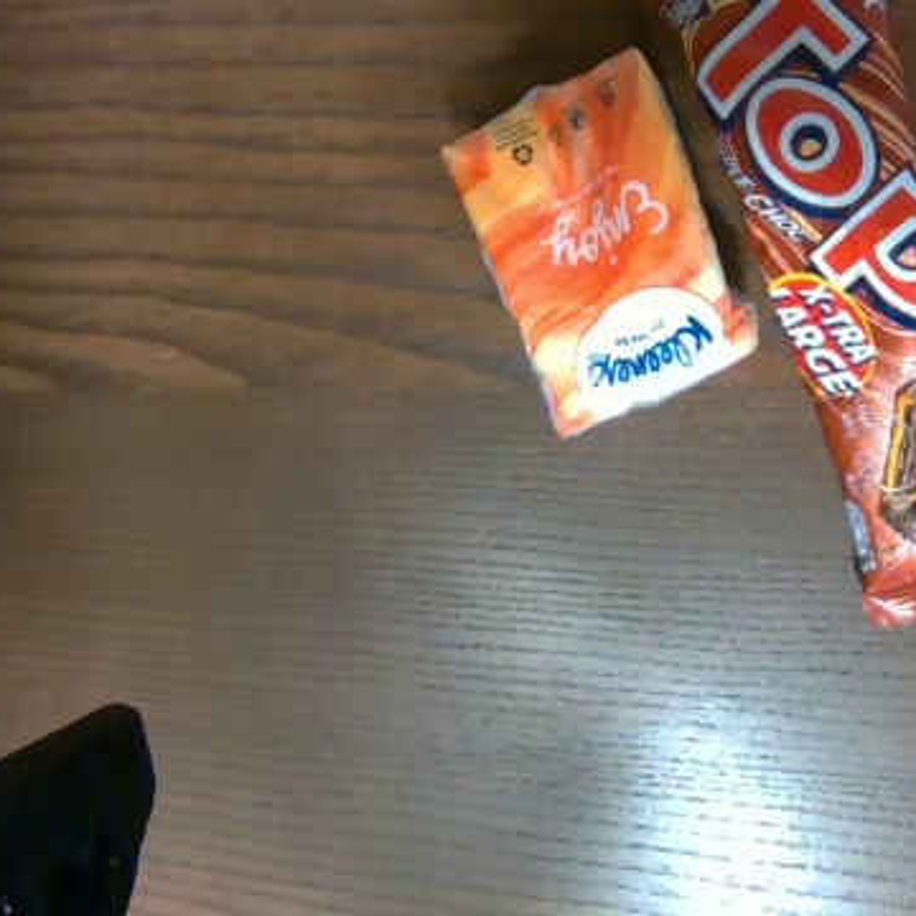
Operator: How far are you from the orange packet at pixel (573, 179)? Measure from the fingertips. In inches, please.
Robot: about 5.1 in
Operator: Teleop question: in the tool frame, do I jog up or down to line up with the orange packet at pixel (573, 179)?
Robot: up
